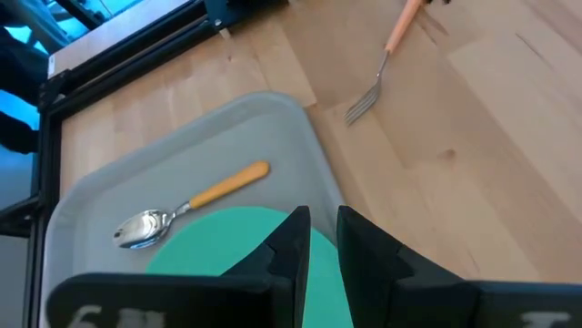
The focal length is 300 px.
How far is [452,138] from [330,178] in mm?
121

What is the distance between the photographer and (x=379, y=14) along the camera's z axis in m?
0.36

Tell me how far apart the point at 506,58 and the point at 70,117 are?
610 millimetres

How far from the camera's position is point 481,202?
250 millimetres

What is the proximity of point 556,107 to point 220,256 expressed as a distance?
1.125 feet

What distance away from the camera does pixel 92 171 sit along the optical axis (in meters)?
0.42

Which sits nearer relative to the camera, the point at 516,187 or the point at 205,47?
the point at 516,187

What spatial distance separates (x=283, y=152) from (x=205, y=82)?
0.567ft

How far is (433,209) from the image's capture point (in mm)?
261

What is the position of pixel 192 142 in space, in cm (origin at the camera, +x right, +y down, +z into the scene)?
(-12.9, -3.1, 37.5)

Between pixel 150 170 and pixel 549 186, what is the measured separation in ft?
1.39

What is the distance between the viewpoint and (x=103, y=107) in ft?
1.52

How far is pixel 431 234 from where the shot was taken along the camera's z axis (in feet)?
0.83

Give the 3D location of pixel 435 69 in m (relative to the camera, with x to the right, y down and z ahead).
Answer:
(0.149, -0.102, 0.309)

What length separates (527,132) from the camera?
0.26m

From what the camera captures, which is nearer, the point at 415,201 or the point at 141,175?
the point at 415,201

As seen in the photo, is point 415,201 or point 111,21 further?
point 111,21

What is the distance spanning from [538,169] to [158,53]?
491 millimetres

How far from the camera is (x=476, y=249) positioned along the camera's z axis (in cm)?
23.9

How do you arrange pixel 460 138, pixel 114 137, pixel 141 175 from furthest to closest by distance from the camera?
1. pixel 114 137
2. pixel 141 175
3. pixel 460 138

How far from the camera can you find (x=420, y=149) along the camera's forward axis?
0.28 meters

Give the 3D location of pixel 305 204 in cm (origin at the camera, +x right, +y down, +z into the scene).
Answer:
(1.2, 3.8, 29.9)

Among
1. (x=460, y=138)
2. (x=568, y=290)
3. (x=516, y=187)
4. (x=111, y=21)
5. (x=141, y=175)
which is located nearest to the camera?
(x=568, y=290)
